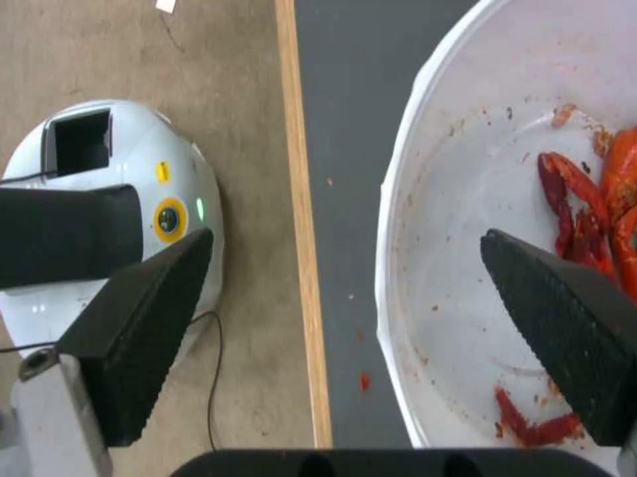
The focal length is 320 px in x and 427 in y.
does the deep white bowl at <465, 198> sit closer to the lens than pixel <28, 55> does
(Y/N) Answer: Y
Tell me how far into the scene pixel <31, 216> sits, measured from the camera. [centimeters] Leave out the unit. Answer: 64.5
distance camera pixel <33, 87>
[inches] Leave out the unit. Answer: 43.7
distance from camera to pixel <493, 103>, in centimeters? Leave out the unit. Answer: 23.2
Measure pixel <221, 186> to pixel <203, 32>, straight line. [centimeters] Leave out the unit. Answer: 38.9
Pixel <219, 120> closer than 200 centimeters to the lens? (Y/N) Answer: Y
